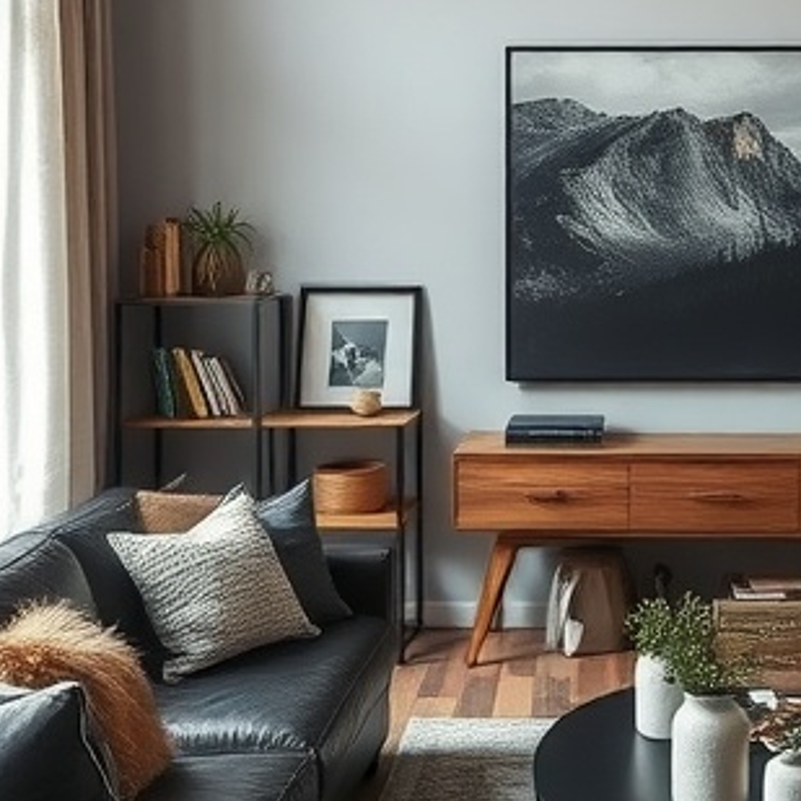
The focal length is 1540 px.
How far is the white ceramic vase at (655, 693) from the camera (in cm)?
298.0
